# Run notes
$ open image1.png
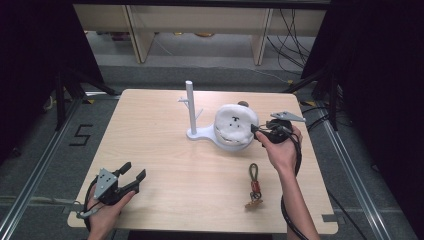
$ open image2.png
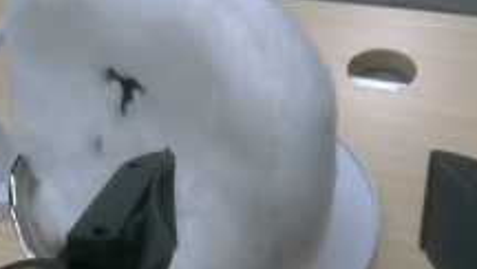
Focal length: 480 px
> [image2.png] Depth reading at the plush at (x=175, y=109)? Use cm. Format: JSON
{"value_cm": 14.2}
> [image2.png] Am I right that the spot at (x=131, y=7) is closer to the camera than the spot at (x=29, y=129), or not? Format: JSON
{"value": true}
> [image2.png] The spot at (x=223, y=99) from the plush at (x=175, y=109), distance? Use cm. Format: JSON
{"value_cm": 2.5}
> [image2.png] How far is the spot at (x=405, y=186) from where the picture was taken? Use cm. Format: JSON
{"value_cm": 27.9}
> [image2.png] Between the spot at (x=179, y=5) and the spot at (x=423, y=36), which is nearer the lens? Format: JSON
{"value": "spot at (x=179, y=5)"}
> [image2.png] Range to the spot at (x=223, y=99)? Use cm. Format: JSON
{"value_cm": 12.2}
